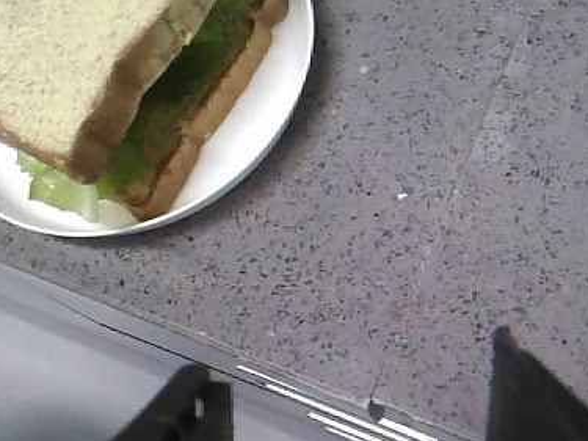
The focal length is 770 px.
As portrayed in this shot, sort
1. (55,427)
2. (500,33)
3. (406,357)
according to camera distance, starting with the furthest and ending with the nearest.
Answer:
(55,427), (500,33), (406,357)

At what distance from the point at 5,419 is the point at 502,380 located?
129.2 cm

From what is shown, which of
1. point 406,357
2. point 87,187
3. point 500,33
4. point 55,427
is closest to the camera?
point 406,357

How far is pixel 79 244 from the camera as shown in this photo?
1.171 feet

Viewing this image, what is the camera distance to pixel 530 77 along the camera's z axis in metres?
0.34

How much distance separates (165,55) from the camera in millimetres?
310

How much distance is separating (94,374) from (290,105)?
3.336 ft

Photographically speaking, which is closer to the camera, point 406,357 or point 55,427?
point 406,357

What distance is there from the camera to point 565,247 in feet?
1.00

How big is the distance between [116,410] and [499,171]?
1020 millimetres

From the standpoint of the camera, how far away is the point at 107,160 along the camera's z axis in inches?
12.17

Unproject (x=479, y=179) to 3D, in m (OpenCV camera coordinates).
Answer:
(0.079, -0.017, 0.324)

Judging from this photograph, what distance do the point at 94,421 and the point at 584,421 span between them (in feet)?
4.01

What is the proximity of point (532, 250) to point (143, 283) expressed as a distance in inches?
6.52

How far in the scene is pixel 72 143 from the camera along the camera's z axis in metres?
0.30

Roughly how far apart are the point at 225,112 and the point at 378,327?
124mm

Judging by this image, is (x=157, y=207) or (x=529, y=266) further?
(x=157, y=207)

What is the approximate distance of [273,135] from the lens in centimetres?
33.1

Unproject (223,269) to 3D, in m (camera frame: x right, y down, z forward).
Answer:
(-0.030, 0.021, 0.335)

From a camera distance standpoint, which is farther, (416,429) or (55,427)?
(55,427)

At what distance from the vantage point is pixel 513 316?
0.978 ft

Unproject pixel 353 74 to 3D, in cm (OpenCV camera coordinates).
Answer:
(2.8, -6.8, 35.9)

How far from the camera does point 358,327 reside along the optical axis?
1.020 feet
